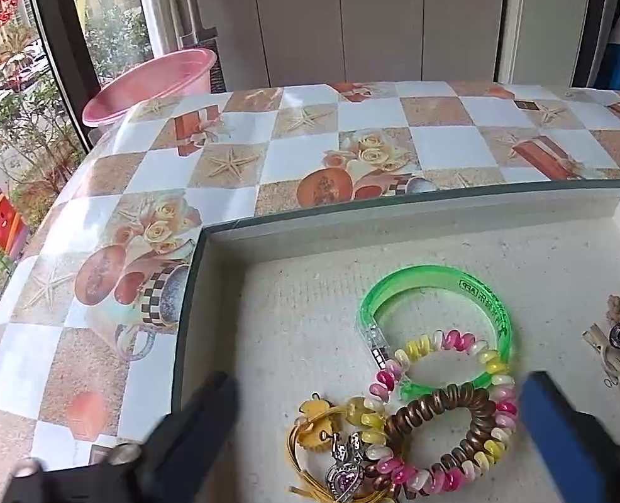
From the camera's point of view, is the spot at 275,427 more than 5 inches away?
yes

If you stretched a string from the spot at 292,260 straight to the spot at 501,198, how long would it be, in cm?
13.4 centimetres

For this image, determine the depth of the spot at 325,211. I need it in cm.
22.0 centimetres

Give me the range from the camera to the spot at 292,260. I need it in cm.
23.8 centimetres

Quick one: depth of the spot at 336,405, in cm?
17.1 centimetres

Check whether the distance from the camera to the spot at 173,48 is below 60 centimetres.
no

